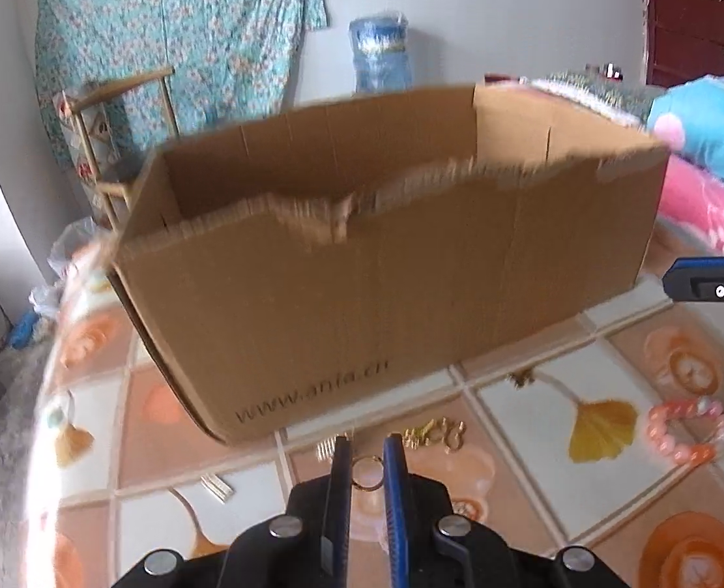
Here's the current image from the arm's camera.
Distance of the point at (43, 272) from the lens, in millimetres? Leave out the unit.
1204
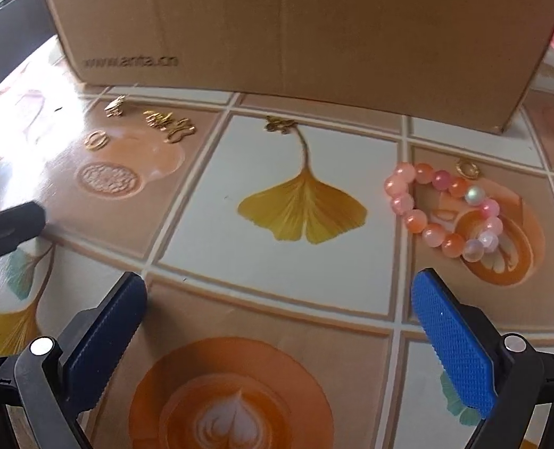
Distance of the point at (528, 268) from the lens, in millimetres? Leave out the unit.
108
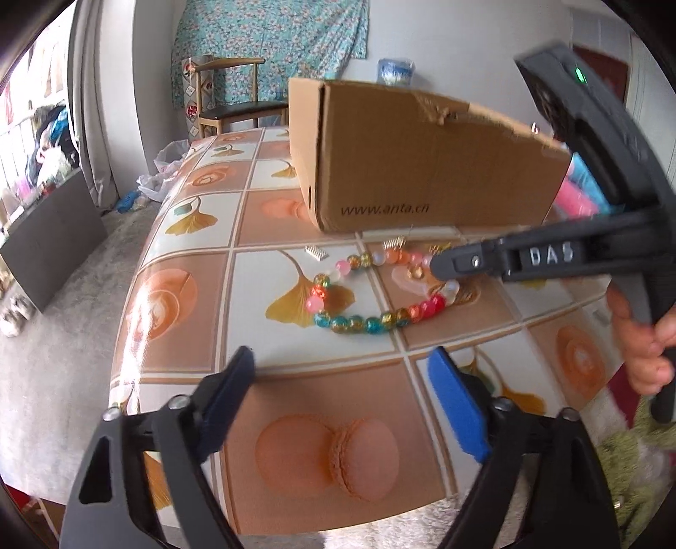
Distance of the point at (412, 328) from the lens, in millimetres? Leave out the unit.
150
